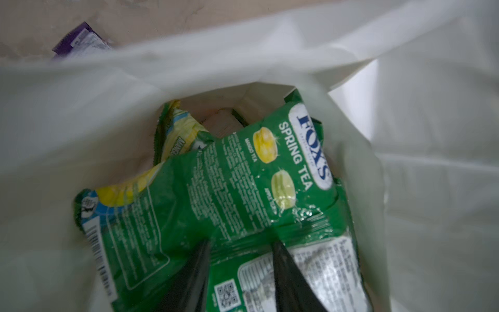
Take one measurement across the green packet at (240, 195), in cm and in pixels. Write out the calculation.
True span ≈ 13.2 cm
Edges: (95, 257), (325, 159)
Apparent span = √((325 − 95)² + (257 − 159)²) = 250 px
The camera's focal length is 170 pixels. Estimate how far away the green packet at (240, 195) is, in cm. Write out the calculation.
Depth = focal length × true span / apparent span = 170 × 13.2 / 250 = 9.0 cm
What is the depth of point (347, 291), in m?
0.09
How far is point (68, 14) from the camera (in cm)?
24.3
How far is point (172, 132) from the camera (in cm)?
11.6
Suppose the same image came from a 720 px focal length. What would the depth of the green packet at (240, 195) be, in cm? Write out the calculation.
Depth = focal length × true span / apparent span = 720 × 13.2 / 250 = 38.0 cm
